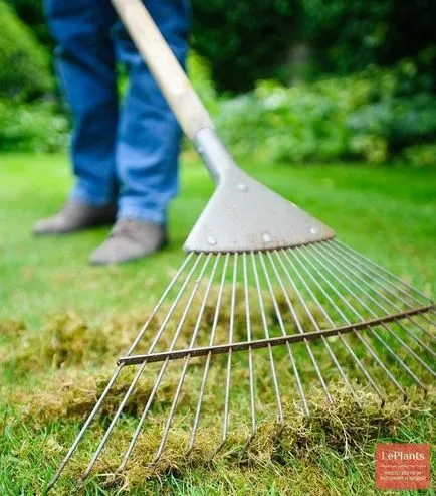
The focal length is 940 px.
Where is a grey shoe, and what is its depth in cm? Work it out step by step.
Pixel: (75, 218)
Edge pixels: (33, 227), (116, 209)
Span in pixels = √((116 - 33)² + (227 - 209)²) = 85 px
True span ≈ 22.0 cm
Depth = focal length × true span / span in pixels = 940 × 22.0 / 85 = 243.3 cm
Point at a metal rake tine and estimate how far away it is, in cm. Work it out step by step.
Pixel: (114, 379)
Edge pixels: (47, 490), (188, 255)
Span in pixels = √((188 - 47)² + (490 - 255)²) = 274 px
True span ≈ 29.6 cm
Depth = focal length × true span / span in pixels = 940 × 29.6 / 274 = 101.5 cm
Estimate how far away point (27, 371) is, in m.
1.37
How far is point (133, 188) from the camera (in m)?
2.12
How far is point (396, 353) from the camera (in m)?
1.34
